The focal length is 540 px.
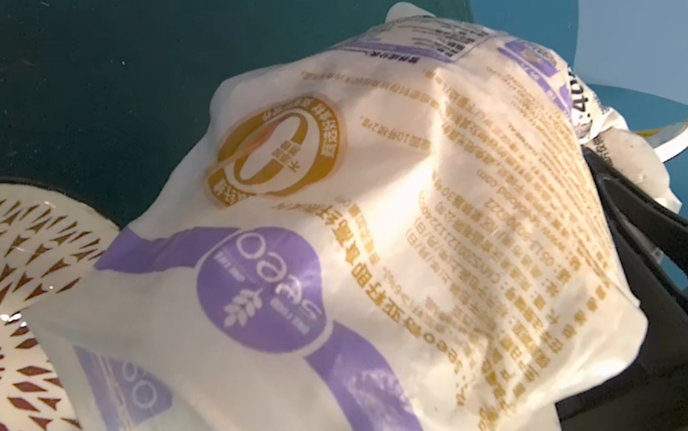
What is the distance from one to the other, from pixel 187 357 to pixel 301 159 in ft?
0.162

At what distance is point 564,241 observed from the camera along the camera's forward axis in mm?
134

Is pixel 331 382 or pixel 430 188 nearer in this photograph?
pixel 331 382

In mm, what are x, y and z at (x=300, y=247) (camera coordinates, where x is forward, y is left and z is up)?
(113, 9, -6)

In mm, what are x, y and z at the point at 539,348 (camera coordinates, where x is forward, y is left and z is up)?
(126, -42, -26)

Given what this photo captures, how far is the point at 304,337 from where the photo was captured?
108 mm

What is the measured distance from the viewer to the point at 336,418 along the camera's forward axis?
0.104 meters

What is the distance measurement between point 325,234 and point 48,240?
4.53 inches

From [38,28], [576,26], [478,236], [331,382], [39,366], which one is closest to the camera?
[331,382]

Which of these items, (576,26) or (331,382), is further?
(576,26)

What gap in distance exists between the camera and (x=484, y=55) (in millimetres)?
153

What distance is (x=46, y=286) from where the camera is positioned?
181 mm

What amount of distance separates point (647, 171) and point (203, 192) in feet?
0.606

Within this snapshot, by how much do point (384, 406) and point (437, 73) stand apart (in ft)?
0.257

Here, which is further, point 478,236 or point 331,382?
point 478,236

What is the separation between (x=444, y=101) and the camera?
0.139m

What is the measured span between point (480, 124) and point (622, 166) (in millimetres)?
114

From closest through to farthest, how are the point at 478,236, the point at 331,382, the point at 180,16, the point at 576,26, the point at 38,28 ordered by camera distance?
the point at 331,382 → the point at 478,236 → the point at 38,28 → the point at 180,16 → the point at 576,26

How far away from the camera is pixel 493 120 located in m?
0.140

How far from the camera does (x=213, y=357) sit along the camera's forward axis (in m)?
0.105

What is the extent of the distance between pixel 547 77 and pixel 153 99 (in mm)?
187

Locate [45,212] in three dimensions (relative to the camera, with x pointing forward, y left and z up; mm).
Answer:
(173, 98, 1)

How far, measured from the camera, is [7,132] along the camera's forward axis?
20.8 cm
